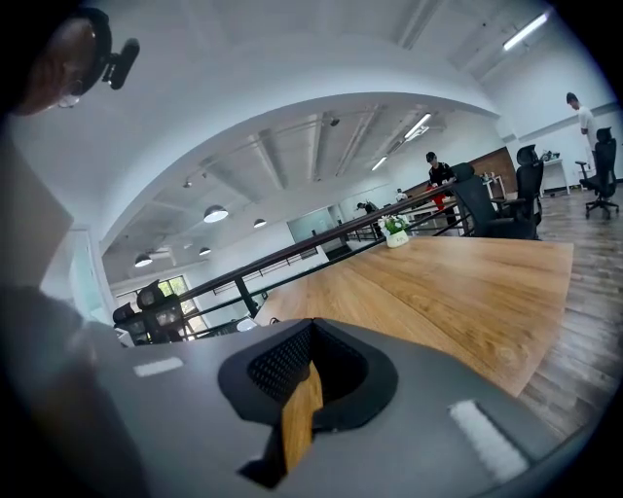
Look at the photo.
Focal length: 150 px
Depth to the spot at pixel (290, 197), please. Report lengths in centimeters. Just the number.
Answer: 652.2
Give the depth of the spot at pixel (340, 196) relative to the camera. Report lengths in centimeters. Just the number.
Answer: 663.1
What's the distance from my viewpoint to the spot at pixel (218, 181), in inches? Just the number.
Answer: 140.4
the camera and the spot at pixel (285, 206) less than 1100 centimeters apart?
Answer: Yes
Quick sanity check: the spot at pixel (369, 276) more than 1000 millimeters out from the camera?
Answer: No
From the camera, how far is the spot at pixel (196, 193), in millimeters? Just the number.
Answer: 3462
